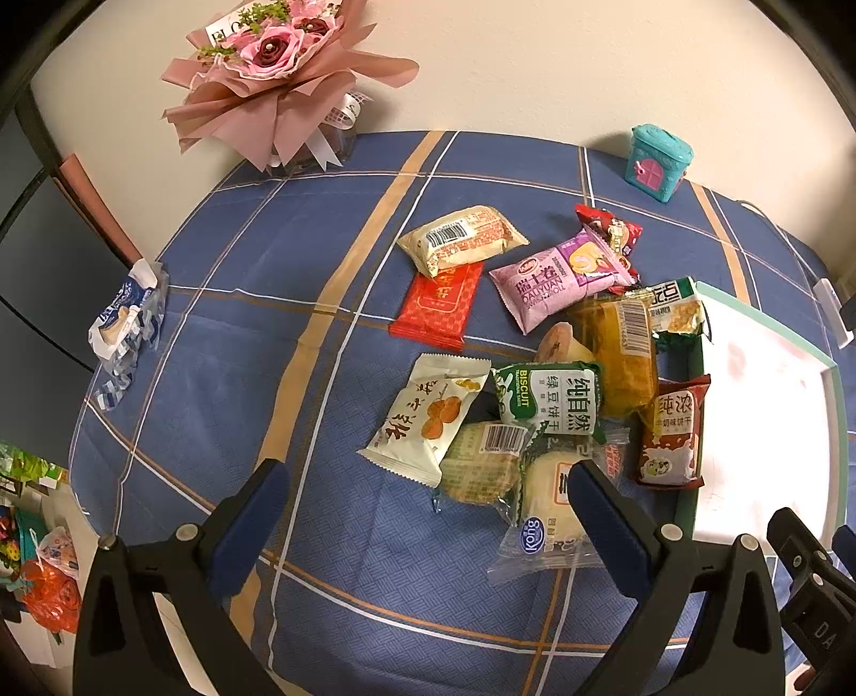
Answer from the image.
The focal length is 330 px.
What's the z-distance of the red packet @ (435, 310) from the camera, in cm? 26 centimeters
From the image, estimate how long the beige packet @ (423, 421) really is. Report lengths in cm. 9 centimeters
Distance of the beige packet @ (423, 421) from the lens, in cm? 19 centimeters
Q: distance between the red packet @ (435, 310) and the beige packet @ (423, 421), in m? 0.10 meters
